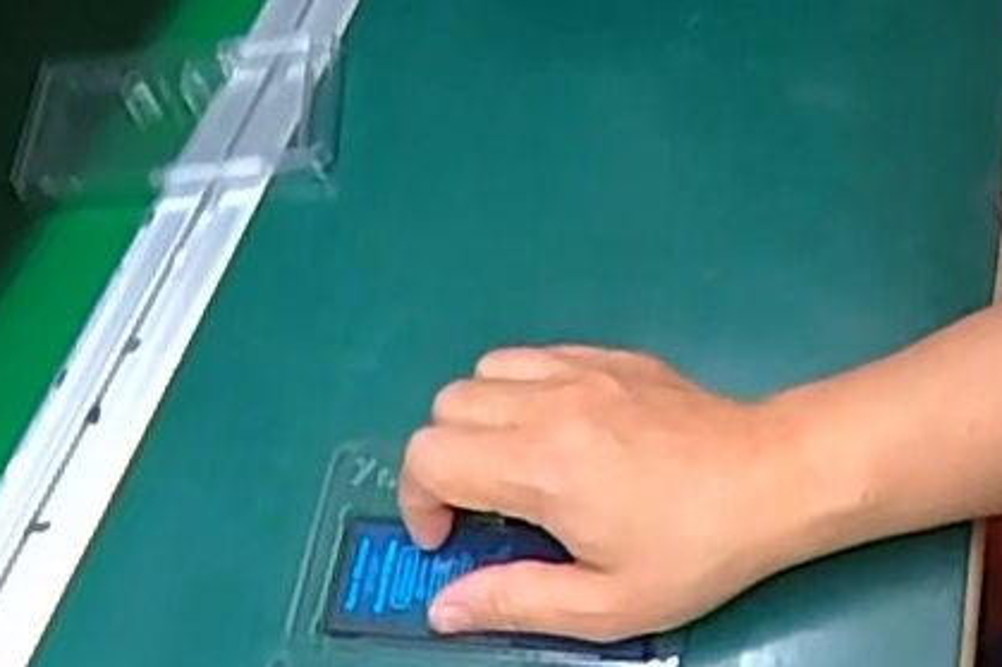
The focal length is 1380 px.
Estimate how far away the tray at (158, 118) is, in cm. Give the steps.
Endpoints: (20, 134), (341, 103)
Actual size ≈ 13.7 cm
Size in the image = √((341 - 20)² + (134 - 103)²) = 322 px
Depth = focal length × actual size / size in the image = 1380 × 13.7 / 322 = 58.7 cm
